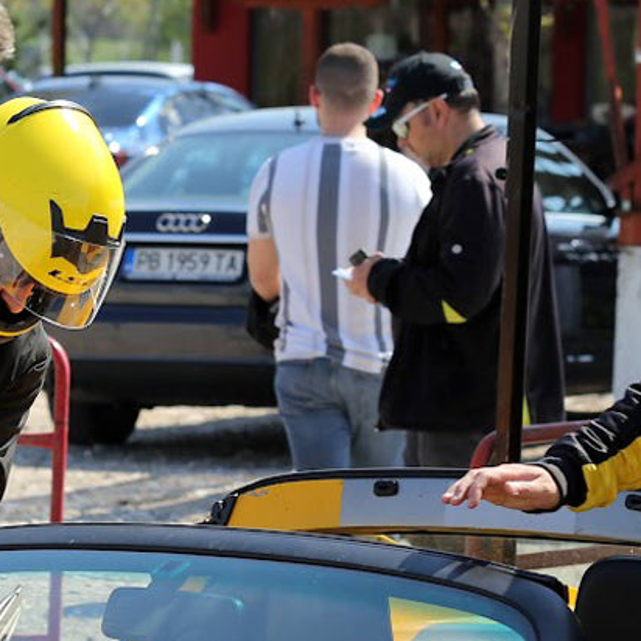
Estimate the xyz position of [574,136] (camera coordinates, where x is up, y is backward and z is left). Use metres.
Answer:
(1.84, -25.27, -2.54)

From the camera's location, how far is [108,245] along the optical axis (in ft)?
14.6

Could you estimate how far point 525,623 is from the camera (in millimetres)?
3597

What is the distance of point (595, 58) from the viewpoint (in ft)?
104

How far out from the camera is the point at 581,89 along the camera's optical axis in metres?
31.6

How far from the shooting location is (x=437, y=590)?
3642 millimetres

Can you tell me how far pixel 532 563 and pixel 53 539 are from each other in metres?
1.34

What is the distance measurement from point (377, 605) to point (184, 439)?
31.0ft

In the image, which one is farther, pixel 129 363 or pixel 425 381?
pixel 129 363

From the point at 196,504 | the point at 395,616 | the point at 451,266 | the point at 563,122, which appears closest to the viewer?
the point at 395,616

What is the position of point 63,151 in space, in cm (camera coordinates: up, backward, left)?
(29, -440, 45)

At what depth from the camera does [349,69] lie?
26.6ft

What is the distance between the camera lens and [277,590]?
366cm

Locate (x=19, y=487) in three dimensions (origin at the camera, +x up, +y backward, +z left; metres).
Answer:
(-0.75, -11.26, 1.36)

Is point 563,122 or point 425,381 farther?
point 563,122

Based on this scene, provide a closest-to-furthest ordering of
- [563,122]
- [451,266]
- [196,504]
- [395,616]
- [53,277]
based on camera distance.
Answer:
1. [395,616]
2. [53,277]
3. [451,266]
4. [196,504]
5. [563,122]

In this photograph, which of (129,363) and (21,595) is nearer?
(21,595)

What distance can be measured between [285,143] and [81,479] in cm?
210

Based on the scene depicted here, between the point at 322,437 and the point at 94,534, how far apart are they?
4.23 meters

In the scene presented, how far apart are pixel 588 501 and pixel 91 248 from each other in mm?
971

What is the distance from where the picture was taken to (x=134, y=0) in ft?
244

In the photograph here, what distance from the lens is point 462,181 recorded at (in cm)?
747

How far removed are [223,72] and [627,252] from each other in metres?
19.4
